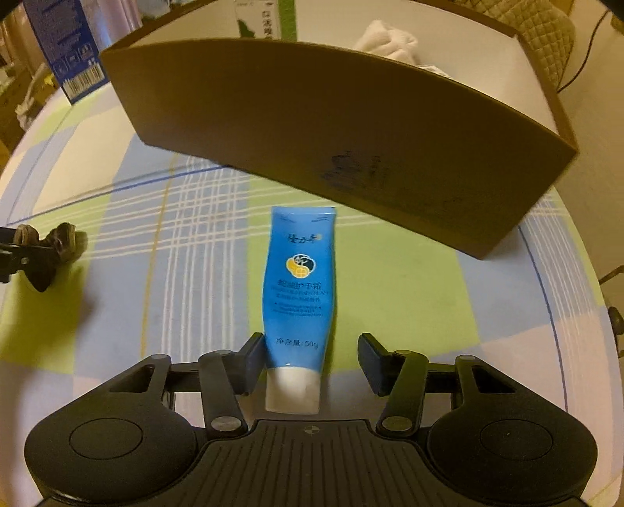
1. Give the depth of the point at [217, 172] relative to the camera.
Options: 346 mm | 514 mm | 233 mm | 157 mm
233 mm
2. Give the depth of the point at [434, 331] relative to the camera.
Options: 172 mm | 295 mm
172 mm
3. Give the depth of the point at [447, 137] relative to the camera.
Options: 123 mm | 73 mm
123 mm
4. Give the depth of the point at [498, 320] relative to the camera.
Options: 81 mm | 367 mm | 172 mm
172 mm
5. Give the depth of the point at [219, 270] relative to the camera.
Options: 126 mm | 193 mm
193 mm
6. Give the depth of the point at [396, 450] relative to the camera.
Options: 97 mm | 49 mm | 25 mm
49 mm
